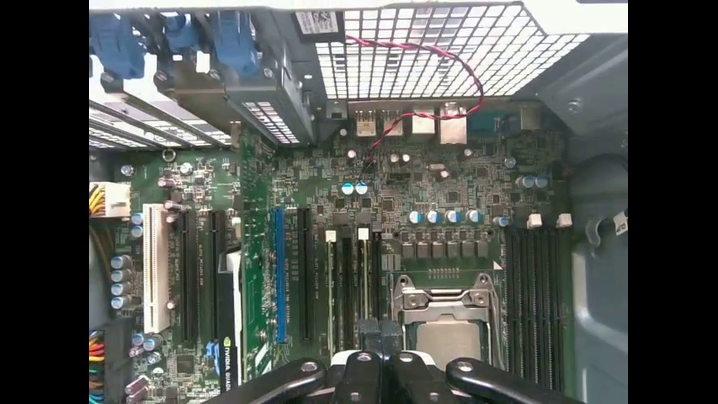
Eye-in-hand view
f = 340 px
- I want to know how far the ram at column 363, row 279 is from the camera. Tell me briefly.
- Looks like 23.1 centimeters.
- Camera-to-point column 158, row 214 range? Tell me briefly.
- It's roughly 22.2 centimeters from the lens.
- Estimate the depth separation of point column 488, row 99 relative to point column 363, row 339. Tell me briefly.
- 6.3 centimeters farther.
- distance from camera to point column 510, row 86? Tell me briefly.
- I'd estimate 18.6 centimeters.
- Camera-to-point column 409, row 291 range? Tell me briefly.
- I'd say 23.0 centimeters.
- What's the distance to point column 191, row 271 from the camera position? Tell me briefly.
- It's roughly 22.6 centimeters from the lens.
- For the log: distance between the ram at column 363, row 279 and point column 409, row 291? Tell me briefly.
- Close to 3.2 centimeters.
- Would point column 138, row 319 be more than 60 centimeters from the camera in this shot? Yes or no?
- no
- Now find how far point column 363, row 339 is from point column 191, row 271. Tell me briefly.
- Somewhere around 14.4 centimeters.
